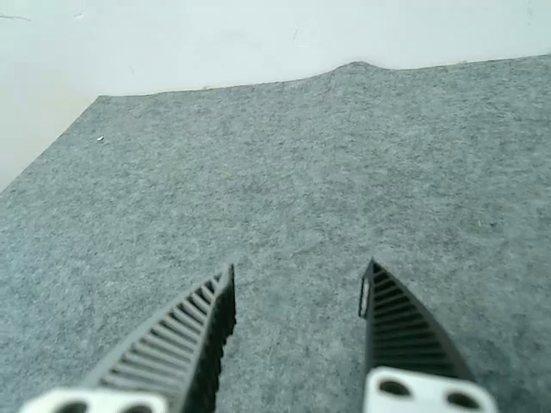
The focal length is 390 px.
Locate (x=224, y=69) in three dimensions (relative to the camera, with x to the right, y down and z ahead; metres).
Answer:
(-0.060, -0.168, 0.471)

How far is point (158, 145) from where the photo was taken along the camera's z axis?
0.425 m

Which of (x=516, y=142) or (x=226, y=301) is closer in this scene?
(x=226, y=301)

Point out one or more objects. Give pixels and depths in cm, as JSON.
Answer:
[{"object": "white wall", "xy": [259, 35], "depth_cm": 43.1}]

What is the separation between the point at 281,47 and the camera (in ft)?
1.426

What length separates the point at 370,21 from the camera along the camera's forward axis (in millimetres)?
392

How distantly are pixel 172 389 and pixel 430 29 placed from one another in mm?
411

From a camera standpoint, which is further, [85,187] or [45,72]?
[45,72]

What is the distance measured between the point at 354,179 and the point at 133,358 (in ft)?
0.829

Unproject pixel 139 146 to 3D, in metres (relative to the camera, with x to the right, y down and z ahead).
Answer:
(-0.149, -0.068, 0.434)

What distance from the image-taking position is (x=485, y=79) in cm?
36.8

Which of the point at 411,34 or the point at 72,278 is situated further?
the point at 411,34

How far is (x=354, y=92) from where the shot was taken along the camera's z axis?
0.406 meters

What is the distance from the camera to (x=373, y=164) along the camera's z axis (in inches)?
12.54

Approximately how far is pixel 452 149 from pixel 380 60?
157 mm

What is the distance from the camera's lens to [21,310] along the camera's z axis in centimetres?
29.7

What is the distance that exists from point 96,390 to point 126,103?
0.507 metres

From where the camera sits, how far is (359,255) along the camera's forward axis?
25.7 centimetres
